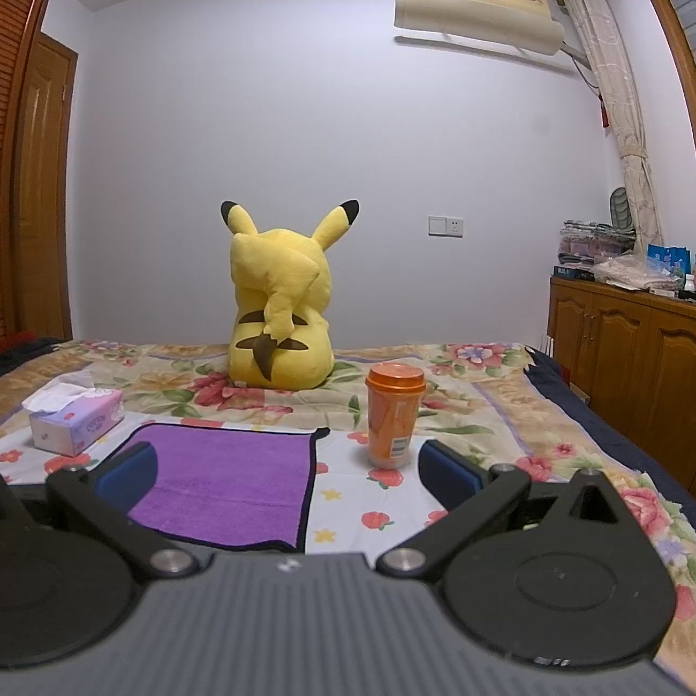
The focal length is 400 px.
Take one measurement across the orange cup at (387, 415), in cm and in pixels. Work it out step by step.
Physical size ≈ 6.7 cm
Edge pixels: (368, 415), (417, 415)
Apparent size = 417 − 368 = 49 px
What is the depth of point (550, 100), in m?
1.437
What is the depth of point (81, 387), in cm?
61.0
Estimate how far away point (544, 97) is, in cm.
143.9
